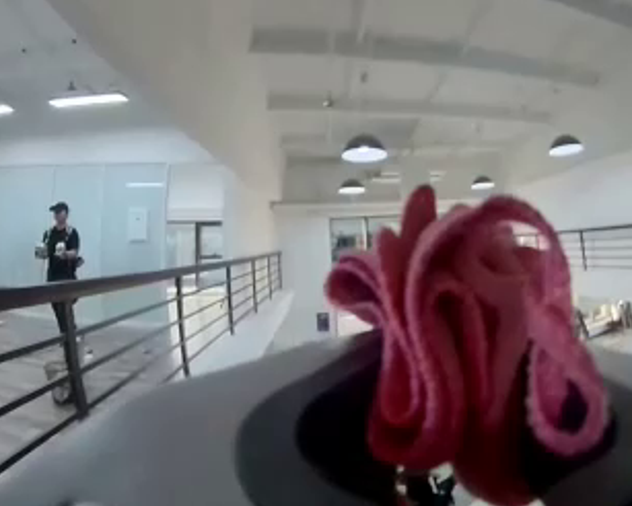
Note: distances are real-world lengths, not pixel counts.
distance from the point at (x=217, y=348) to the point at (x=412, y=73): 4.27 metres.
more distant: the point at (x=412, y=73) or the point at (x=509, y=27): The point at (x=412, y=73).
the point at (x=569, y=27) camera distance: 2.27 metres.
measured depth of the point at (x=353, y=153): 3.38 metres.
